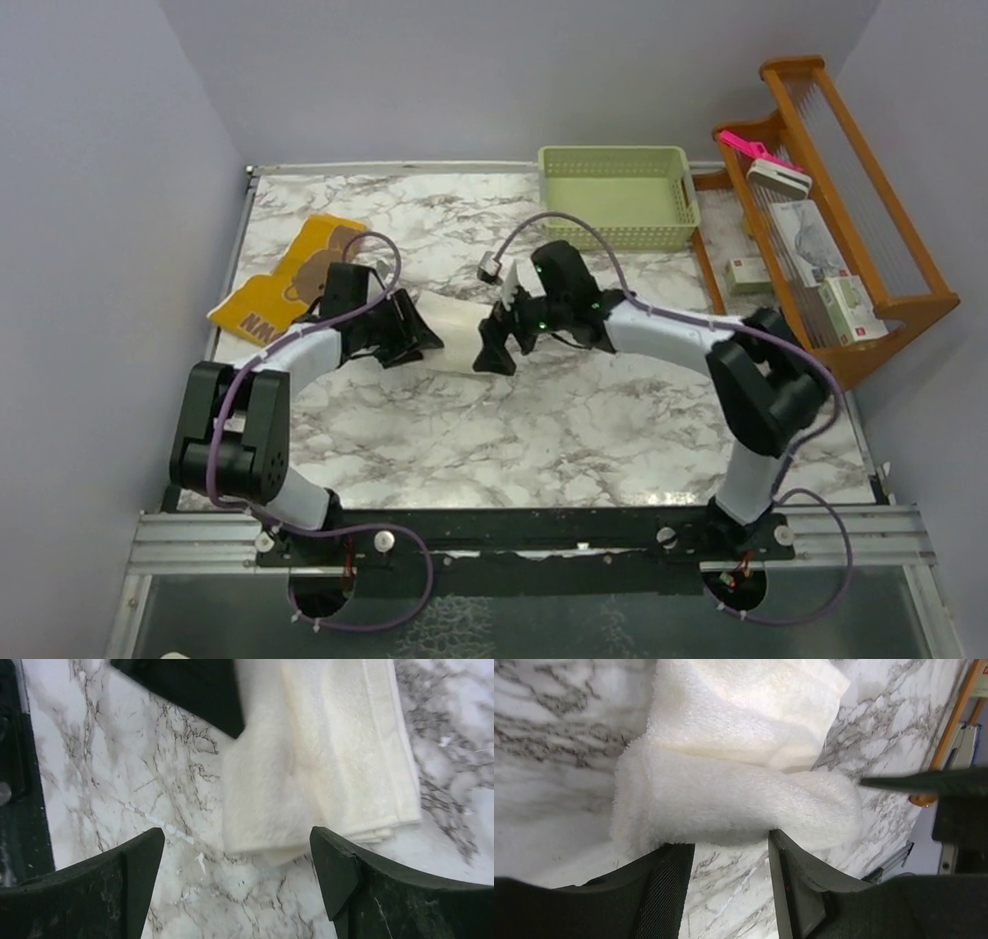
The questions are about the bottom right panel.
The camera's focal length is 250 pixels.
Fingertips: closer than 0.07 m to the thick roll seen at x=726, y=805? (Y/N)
Y

